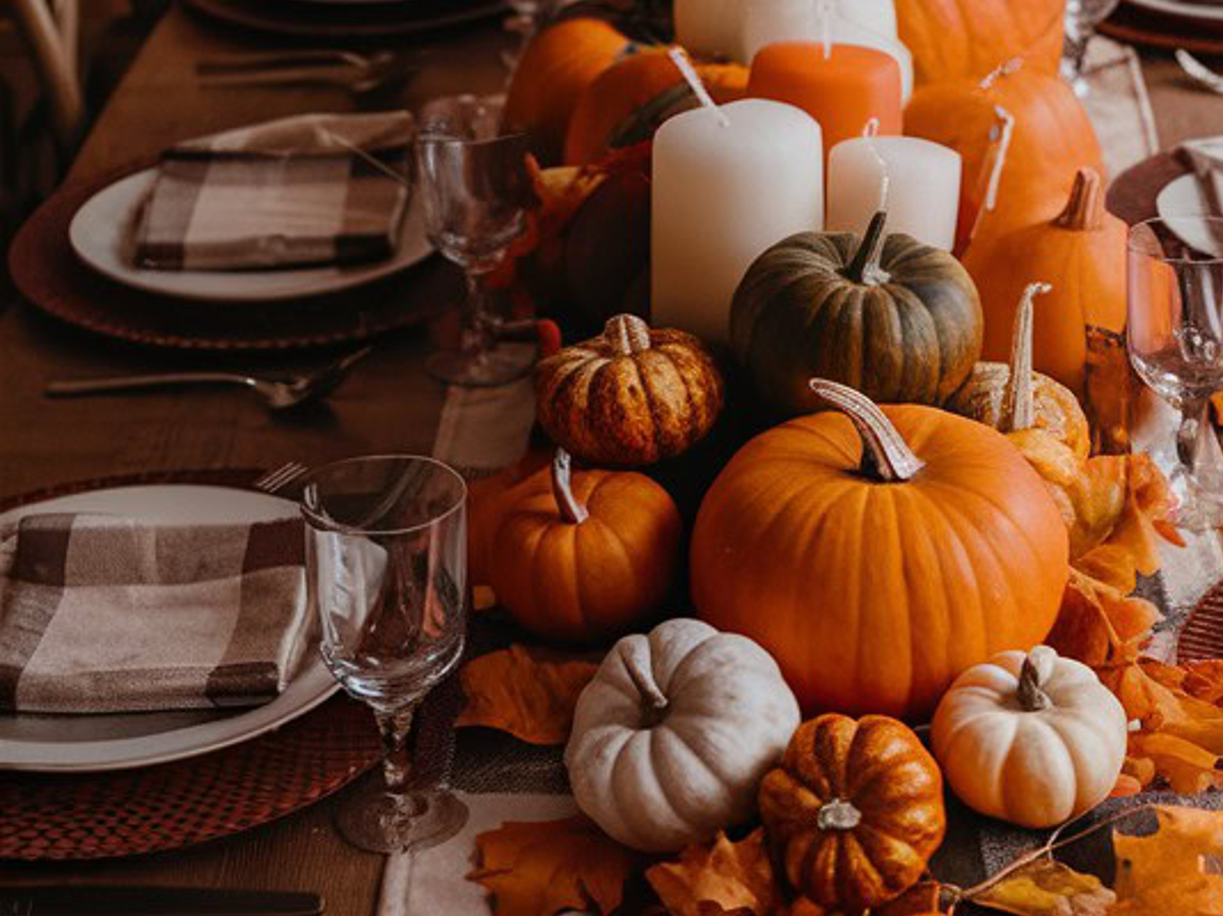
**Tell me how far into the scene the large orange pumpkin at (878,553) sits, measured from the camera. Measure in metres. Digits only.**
1.91

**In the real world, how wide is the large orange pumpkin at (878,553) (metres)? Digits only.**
0.17

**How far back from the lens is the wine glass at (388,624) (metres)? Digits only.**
1.89

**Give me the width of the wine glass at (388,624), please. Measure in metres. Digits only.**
0.07

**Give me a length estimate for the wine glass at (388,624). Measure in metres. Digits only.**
0.18

